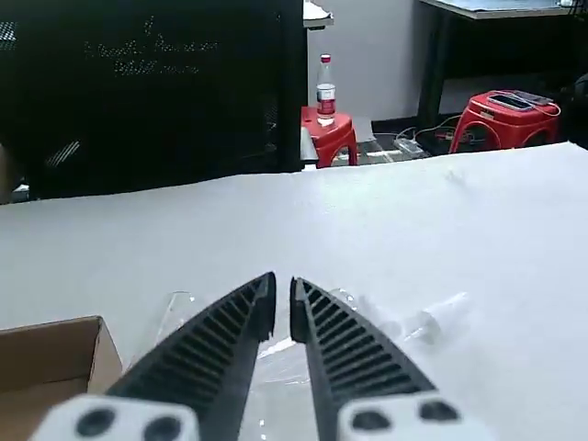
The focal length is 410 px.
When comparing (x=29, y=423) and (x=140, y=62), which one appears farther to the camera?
(x=140, y=62)

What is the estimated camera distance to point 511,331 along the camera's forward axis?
0.30 m

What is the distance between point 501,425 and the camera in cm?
24.8

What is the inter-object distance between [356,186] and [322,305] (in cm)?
35.8

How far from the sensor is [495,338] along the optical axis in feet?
0.98

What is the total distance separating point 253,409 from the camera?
26.0 cm

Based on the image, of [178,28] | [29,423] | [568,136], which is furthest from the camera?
[568,136]

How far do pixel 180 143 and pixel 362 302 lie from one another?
37.6 centimetres

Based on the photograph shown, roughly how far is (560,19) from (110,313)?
6.598 ft

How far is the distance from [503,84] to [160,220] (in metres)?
1.92

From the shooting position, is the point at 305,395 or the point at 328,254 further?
the point at 328,254

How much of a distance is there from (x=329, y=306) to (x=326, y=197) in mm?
340

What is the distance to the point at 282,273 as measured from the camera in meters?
0.36

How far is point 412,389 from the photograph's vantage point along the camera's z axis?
8.5 cm

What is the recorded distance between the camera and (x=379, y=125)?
6.512 ft

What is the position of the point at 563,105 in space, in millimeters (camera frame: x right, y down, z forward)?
(910, -403, 1445)

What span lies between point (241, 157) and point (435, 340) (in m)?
0.39

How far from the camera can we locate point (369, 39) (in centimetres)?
174.6

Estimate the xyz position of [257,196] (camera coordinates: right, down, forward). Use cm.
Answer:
(-4.9, -2.7, 45.9)

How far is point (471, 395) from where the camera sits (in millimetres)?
264

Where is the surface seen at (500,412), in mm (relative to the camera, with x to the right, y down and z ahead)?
(122, 117, 255)

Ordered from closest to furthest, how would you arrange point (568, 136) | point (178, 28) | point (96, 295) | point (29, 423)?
1. point (29, 423)
2. point (96, 295)
3. point (178, 28)
4. point (568, 136)

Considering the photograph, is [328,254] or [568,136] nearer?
[328,254]
